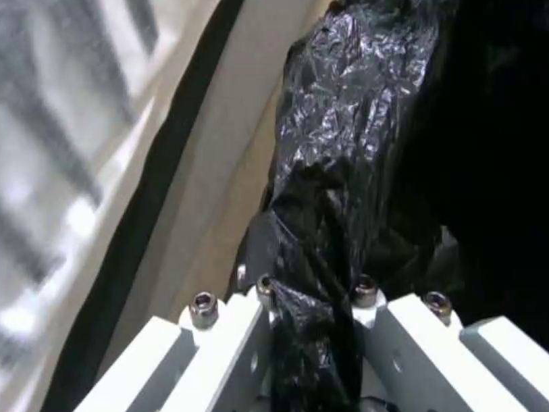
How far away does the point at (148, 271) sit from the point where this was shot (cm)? The camera is 49.3 cm from the point at (148, 271).
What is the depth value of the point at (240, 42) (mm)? About 585 mm from the camera.
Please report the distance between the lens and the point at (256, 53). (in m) 0.640 m.
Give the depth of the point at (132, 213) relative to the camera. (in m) Depth: 0.353 m.
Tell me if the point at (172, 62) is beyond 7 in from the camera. Yes
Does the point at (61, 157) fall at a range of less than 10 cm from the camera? No
